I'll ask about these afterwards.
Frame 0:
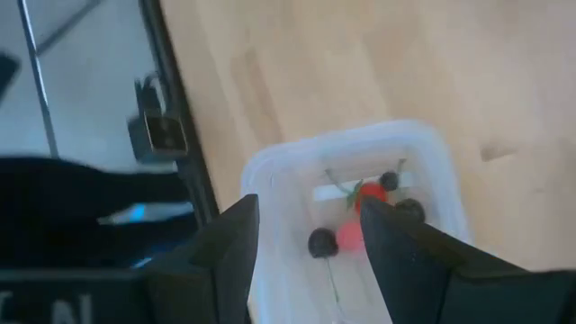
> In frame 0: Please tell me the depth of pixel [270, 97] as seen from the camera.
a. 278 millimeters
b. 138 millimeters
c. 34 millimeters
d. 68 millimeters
a.
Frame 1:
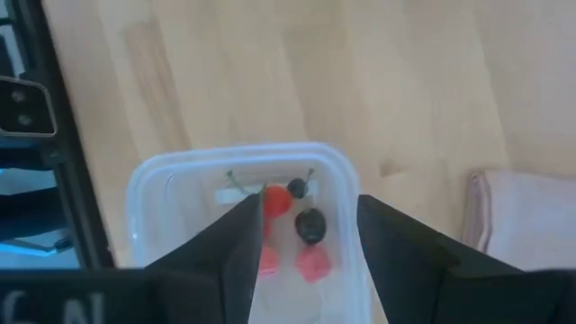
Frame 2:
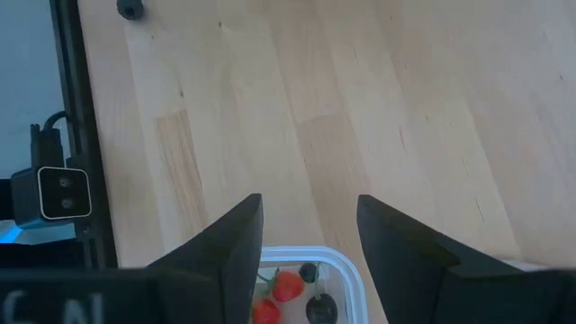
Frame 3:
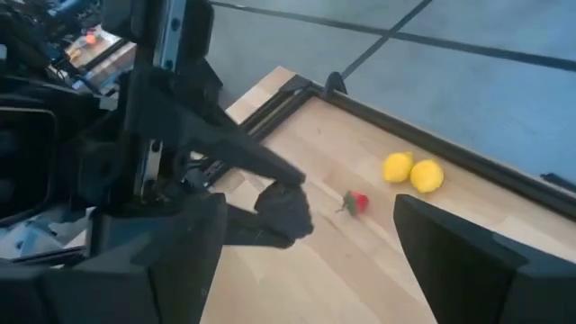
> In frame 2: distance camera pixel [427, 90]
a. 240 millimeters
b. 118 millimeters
a.
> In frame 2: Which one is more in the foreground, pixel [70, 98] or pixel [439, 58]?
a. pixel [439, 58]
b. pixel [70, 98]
a.
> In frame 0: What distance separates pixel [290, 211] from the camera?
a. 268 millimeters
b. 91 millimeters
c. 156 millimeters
a.
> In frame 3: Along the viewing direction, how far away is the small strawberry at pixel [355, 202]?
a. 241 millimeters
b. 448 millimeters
b.
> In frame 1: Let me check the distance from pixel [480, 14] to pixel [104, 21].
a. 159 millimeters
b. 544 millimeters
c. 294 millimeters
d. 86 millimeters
c.
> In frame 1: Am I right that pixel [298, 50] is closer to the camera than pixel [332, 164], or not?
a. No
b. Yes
a.
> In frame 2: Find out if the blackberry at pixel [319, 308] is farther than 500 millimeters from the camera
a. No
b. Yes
a.
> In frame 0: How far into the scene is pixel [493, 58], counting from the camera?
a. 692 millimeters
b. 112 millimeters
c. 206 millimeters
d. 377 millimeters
c.
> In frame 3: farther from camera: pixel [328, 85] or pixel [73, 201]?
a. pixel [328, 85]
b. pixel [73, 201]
a.
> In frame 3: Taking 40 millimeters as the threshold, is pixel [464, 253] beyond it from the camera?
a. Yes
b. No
a.
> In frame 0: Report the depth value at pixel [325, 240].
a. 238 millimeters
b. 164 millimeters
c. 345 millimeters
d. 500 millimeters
a.
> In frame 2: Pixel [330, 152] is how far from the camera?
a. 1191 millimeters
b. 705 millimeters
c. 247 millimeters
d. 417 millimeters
c.
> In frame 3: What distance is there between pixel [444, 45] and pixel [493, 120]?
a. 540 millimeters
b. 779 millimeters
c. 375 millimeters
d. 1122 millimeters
b.
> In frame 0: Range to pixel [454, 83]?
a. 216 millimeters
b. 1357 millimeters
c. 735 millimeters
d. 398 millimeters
a.
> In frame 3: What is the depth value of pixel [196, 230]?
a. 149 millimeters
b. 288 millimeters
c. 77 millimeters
c.
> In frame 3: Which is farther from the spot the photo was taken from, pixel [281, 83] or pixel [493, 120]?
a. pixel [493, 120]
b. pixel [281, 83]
a.
